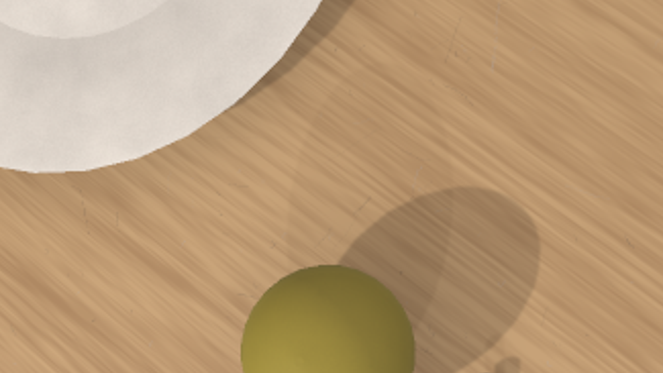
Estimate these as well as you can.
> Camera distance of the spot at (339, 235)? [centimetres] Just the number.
36.0
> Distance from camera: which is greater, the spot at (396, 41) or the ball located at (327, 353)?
spot at (396, 41)
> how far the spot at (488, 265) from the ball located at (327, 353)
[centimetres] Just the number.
7.2
